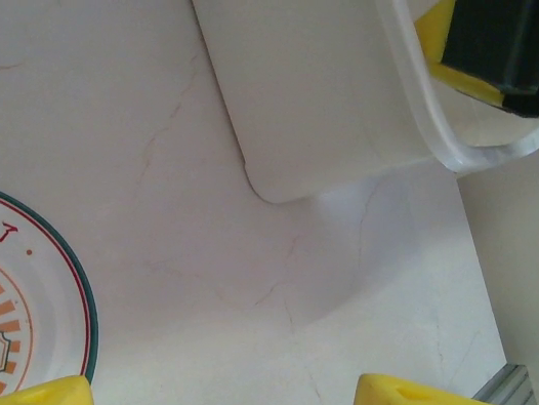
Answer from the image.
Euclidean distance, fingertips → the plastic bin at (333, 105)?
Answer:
Distance is 26.1cm.
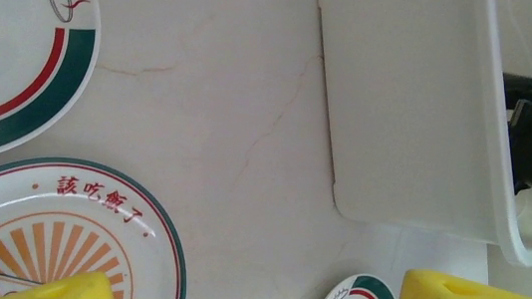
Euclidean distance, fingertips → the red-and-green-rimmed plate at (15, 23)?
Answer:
Distance is 23.5cm.
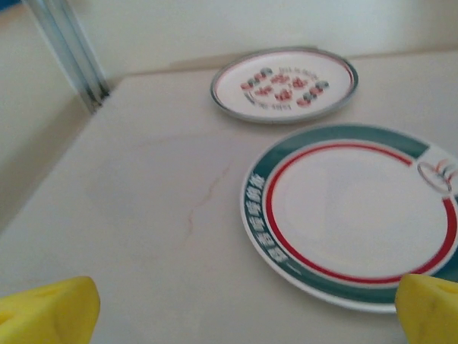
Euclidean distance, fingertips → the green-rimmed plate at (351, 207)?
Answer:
Distance is 16.8cm.
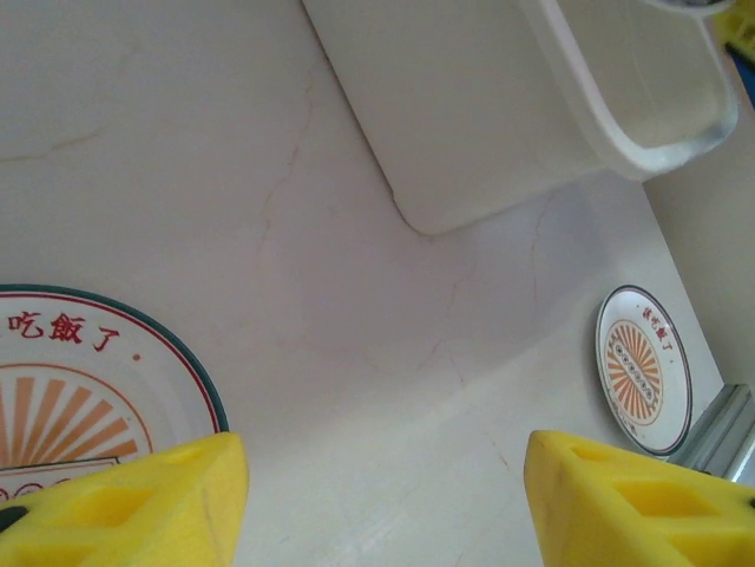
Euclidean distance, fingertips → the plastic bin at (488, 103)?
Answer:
Distance is 23.7cm.
